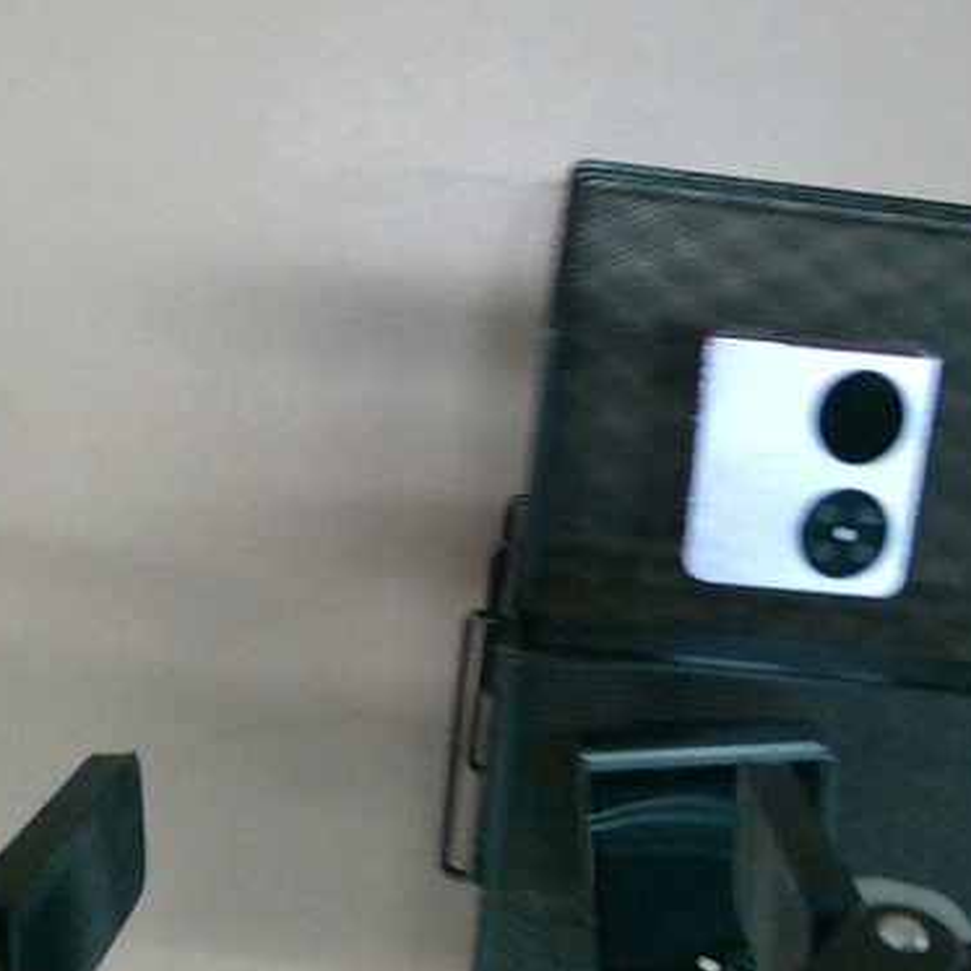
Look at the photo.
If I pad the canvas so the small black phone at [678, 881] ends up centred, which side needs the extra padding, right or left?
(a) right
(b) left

(a)

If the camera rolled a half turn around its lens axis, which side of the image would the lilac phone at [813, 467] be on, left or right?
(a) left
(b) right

(a)

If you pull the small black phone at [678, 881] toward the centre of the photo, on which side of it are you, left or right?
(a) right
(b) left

(b)

